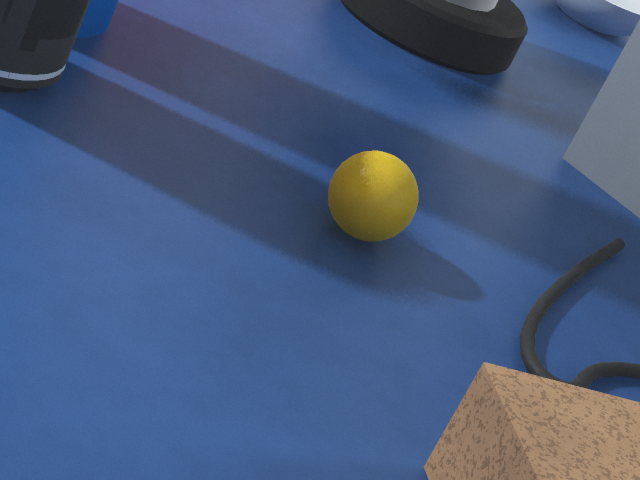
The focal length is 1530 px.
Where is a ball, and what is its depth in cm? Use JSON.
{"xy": [373, 196], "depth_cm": 70.1}
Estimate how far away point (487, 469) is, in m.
0.536
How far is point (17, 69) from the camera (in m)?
0.692
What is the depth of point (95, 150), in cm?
69.1
